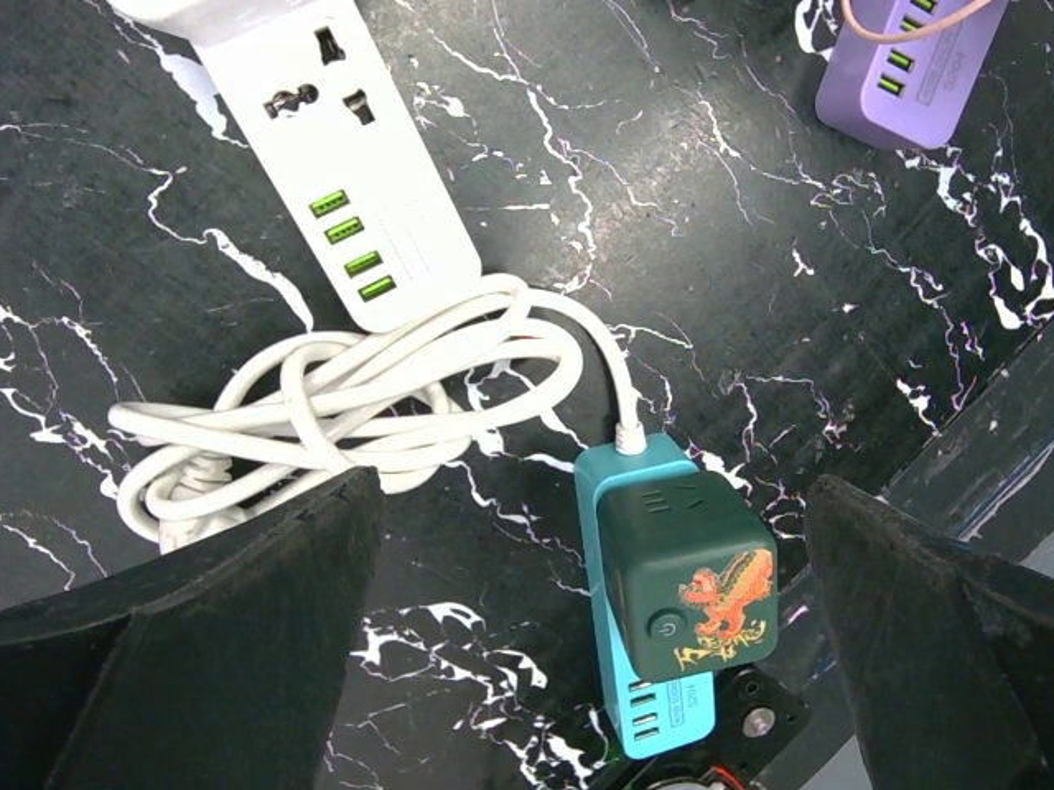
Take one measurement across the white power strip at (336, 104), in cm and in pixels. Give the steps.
True span: about 5.0 cm
Endpoints: (260, 163), (386, 67)
Span in the image = sqrt((386 - 260)^2 + (163 - 67)^2) = 158 px
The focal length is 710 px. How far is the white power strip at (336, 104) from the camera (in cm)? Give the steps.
Distance from the camera = focal length * true span / span in the image = 710 * 5.0 / 158 = 22.5 cm
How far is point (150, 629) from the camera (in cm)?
7.4
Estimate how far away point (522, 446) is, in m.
0.312
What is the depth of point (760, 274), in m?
0.318
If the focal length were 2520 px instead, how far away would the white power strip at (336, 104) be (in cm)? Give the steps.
Distance from the camera = focal length * true span / span in the image = 2520 * 5.0 / 158 = 79.7 cm
